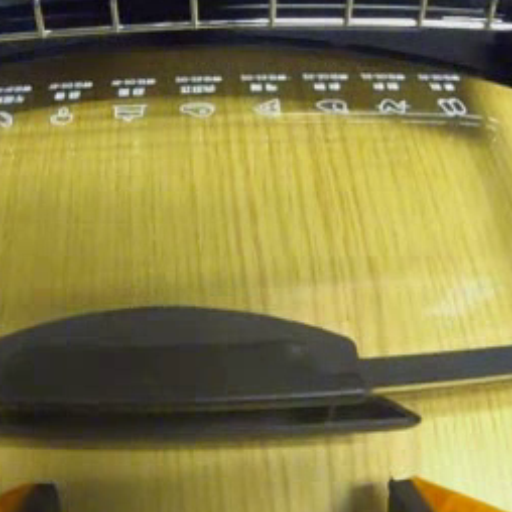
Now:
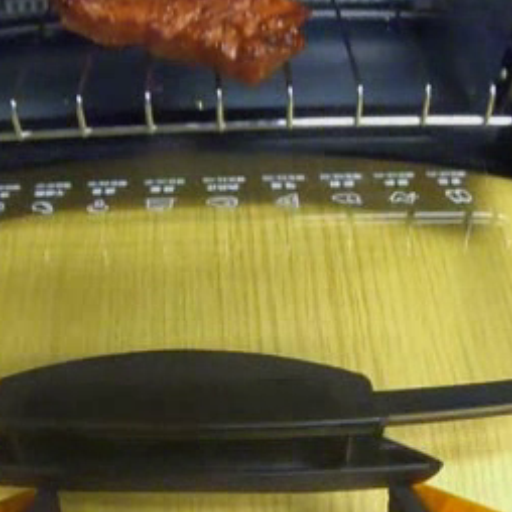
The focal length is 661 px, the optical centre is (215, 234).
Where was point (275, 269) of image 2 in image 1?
[255, 171]
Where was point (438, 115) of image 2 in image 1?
[432, 18]
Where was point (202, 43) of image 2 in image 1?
out of view
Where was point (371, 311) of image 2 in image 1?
[366, 214]
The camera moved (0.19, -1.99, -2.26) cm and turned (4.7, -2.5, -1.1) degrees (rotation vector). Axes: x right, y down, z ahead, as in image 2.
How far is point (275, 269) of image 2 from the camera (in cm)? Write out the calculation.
In image 1: (255, 171)
Lens distortion: too large to triangulate
Estimated depth ≈ 23.4 cm
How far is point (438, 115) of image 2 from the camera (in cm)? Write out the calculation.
In image 1: (432, 18)
Lens distortion: too large to triangulate
Estimated depth ≈ 23.5 cm
